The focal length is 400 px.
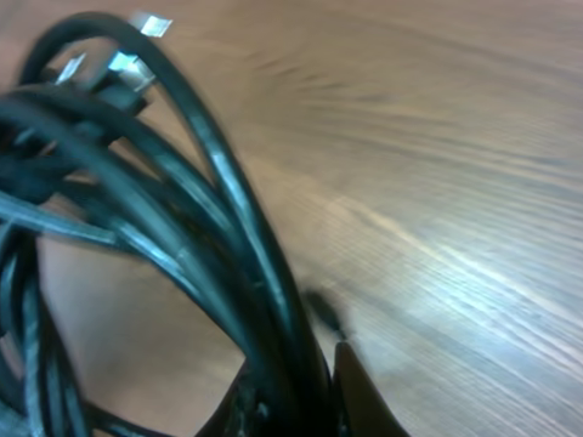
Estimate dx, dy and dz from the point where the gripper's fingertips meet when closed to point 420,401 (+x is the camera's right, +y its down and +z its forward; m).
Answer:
(0.105, 0.123, 0.237)

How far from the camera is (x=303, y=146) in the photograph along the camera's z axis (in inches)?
17.22

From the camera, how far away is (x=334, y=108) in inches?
17.27

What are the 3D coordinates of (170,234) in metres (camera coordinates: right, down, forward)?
(-0.025, 0.003, 0.083)

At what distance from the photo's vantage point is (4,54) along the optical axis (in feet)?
2.181

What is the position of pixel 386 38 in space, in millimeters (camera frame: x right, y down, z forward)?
(110, -207, 443)

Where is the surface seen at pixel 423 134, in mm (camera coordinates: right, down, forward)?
(136, -87, 397)

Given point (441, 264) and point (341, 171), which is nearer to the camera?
point (441, 264)

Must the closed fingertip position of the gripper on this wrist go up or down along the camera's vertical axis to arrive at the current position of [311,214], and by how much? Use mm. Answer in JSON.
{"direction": "up", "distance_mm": 39}

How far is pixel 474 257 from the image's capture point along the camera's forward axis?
1.143ft

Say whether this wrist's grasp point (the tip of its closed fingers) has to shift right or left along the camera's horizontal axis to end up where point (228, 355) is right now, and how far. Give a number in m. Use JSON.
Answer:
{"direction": "left", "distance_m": 0.068}

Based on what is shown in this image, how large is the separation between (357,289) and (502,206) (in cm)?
15.6

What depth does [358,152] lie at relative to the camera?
0.414 m

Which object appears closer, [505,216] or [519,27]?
[505,216]

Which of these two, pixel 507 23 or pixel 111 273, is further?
pixel 111 273

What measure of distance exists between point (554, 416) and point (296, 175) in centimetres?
31.7

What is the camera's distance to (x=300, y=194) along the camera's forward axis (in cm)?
42.2

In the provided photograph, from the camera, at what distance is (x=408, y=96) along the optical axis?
41.4 cm

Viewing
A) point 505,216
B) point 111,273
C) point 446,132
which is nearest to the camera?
point 505,216

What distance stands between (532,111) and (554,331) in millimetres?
208

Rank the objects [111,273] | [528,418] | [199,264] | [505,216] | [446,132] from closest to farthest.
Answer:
[199,264]
[528,418]
[505,216]
[446,132]
[111,273]

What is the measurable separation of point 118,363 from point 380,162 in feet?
1.159

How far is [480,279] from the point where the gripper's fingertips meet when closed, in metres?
0.297

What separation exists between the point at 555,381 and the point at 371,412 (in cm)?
33.0

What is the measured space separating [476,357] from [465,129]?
0.714 feet

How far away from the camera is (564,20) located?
1.254 feet

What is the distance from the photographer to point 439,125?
1.293 ft
